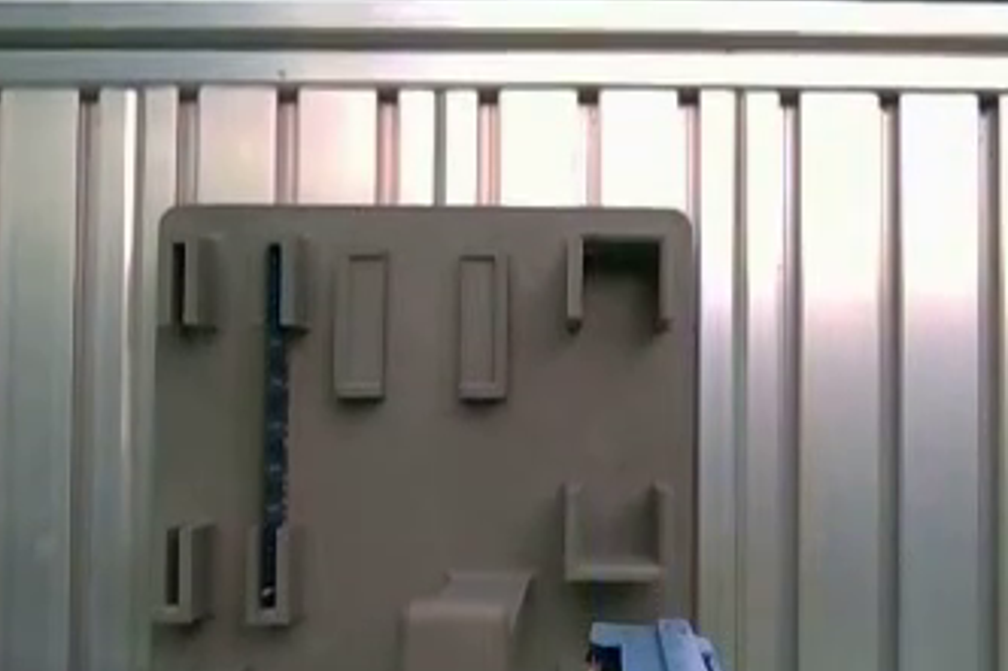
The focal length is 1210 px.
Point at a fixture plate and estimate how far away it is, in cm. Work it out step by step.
Position in the image: (426, 484)
Edge pixels: (153, 487), (696, 487)
Apparent span = 696 - 153 = 543 px
Real span: about 20.9 cm
Distance from the camera = focal length * real span / apparent span = 1210 * 20.9 / 543 = 46.6 cm
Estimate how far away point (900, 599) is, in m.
0.469
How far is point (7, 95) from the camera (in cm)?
47.0
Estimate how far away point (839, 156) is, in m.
0.474
